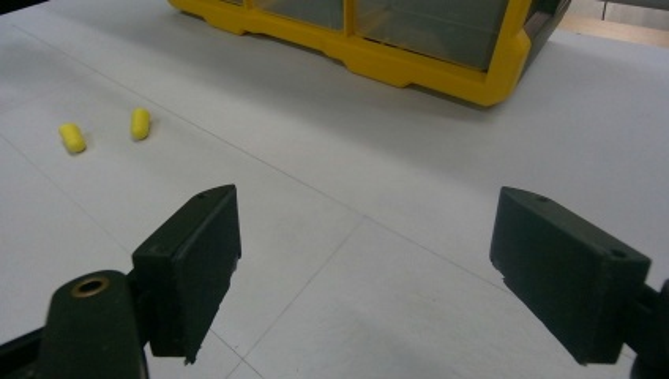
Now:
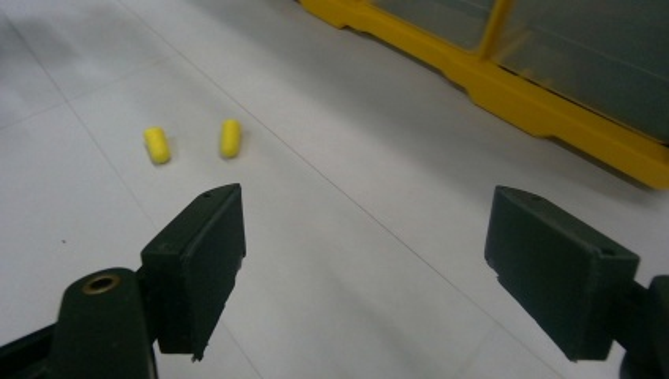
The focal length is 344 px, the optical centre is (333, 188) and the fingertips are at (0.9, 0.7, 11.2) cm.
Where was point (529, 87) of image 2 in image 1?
[388, 49]
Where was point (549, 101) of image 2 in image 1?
[403, 56]
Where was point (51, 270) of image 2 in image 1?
out of view
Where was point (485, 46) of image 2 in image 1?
[347, 24]
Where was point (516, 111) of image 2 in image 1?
[383, 70]
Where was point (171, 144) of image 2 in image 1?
[86, 137]
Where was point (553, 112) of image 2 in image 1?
[406, 64]
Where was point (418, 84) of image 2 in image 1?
[307, 66]
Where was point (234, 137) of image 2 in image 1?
[143, 121]
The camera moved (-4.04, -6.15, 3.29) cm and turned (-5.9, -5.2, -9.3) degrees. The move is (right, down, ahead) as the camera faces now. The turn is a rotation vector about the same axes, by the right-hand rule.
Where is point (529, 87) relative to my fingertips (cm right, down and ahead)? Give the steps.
Match in image 1: (388, 49)
Lens distortion: small
Corrected for the turn = (388, 49) rotated by (5.9, 5.2, 9.3) degrees = (450, 17)
Disparity in x = 450 − 529 = -79 px
Pixels from centre = 450 − 333 = 117 px
Depth = (focal length × move right − pixels from centre × move ahead) / disparity = (344 × (-4.04) − 117 × 3.29) / (-79) = (-1389.76 − 384.93) / (-79) = -1774.69 / (-79) = 22.5 cm
Right of the camera = (x − centre x) × depth / focal length = (529 − 333) × 22.5 / 344 = 12.8 cm
Down from the camera = (y − centre y) × depth / focal length = (87 − 188) × 22.5 / 344 = -6.6 cm
Offset = (right, down, depth) − fingertips = (12.8, -6.6, 22.5) − (0.9, 0.7, 11.2) = (11.9, -7.3, 11.3) cm
Between the fingers? no
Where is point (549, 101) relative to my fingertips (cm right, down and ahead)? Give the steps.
Match in image 1: (403, 56)
Lens distortion: small
Corrected for the turn = (403, 56) rotated by (5.9, 5.2, 9.3) degrees = (465, 26)
Disparity in x = 465 − 549 = -84 px
Pixels from centre = 465 − 333 = 132 px
Depth = (focal length × move right − pixels from centre × move ahead) / disparity = (344 × (-4.04) − 132 × 3.29) / (-84) = (-1389.76 − 434.28) / (-84) = -1824.04 / (-84) = 21.7 cm
Right of the camera ≈ 13.8 cm
Down from the camera ≈ -5.5 cm
Offset = (right, down, depth) − fingertips = (13.8, -5.5, 21.7) − (0.9, 0.7, 11.2) = (12.9, -6.2, 10.5) cm
Between the fingers? no
